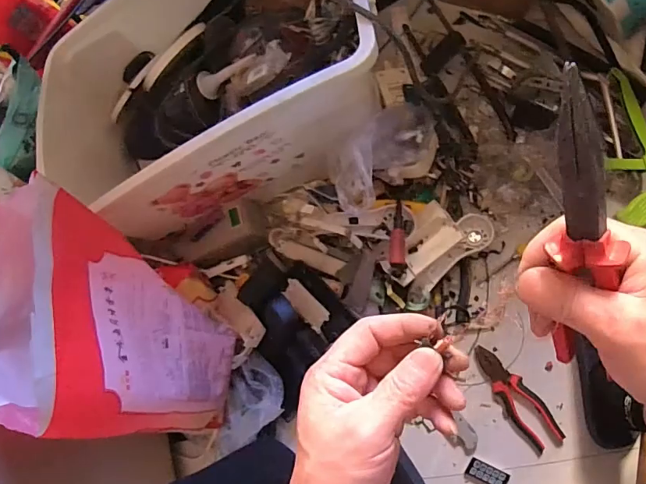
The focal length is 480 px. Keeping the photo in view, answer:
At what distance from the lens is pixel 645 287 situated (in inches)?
7.51

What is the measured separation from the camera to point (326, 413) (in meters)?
0.25

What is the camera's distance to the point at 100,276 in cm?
53.0

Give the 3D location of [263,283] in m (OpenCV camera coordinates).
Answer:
(-0.098, 0.065, 0.779)

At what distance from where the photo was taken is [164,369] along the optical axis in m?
0.56

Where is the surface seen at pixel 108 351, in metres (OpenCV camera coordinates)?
(-0.238, 0.105, 0.478)

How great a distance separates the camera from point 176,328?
60.0 centimetres

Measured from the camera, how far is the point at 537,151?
697 mm

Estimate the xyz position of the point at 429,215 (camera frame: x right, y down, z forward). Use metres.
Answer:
(0.162, -0.042, 0.732)

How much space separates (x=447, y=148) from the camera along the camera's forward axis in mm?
738

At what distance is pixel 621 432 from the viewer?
0.59m

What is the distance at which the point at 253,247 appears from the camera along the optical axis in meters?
0.85
